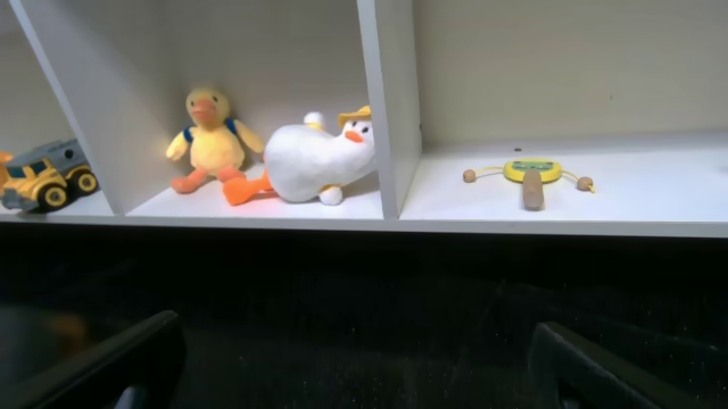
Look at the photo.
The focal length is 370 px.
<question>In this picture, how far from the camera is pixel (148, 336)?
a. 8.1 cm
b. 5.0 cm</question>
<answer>a.</answer>
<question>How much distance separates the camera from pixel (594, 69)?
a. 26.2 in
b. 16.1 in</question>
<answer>b.</answer>
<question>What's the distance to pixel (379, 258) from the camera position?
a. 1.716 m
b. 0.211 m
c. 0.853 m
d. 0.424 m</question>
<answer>d.</answer>
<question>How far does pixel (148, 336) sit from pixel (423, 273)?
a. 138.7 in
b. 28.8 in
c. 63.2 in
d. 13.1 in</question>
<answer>d.</answer>
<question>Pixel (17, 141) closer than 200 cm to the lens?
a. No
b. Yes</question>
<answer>b.</answer>
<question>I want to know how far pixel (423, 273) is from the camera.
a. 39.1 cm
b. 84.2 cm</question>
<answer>a.</answer>
